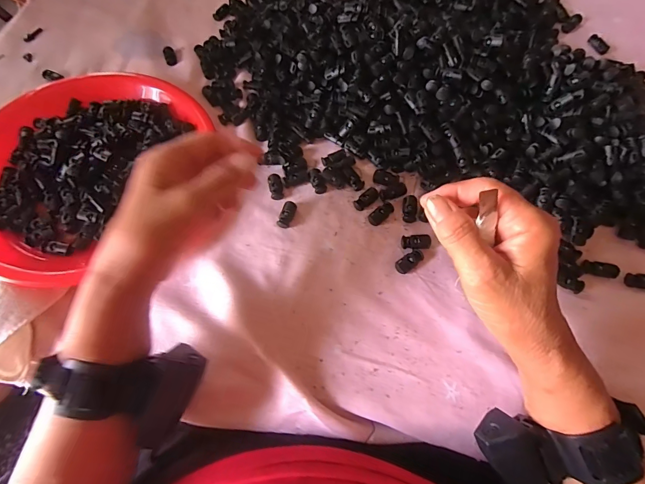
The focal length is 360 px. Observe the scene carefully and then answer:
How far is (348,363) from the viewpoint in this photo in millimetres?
313

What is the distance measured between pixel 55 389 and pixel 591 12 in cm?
68.8

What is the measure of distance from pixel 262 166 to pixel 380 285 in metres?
0.184

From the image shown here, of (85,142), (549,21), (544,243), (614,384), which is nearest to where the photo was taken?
(544,243)

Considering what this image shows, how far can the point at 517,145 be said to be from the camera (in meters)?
0.371

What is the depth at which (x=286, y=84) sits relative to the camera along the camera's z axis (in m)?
0.421

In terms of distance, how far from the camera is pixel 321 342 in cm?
32.1

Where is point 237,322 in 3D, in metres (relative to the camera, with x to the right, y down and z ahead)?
(-0.075, 0.071, 0.317)

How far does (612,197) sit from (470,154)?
134 millimetres

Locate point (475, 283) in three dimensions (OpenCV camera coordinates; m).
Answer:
(0.097, 0.027, 0.230)

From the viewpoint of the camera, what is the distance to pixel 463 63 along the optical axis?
1.202ft

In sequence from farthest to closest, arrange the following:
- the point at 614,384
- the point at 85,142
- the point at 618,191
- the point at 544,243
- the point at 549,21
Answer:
the point at 549,21 > the point at 85,142 > the point at 618,191 > the point at 614,384 > the point at 544,243

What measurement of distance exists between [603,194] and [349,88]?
0.265 m

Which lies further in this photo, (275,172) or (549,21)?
(549,21)

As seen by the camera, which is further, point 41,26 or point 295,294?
point 41,26

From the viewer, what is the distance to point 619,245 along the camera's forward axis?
0.342 m

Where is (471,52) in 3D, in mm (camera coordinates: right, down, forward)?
(153, -194, 370)

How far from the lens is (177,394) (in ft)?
0.888

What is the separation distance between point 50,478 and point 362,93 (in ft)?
1.332

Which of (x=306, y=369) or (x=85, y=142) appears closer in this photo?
(x=306, y=369)

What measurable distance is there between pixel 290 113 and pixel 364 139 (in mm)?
93

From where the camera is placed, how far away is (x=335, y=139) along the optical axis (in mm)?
402

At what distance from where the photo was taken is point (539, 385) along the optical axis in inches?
9.40
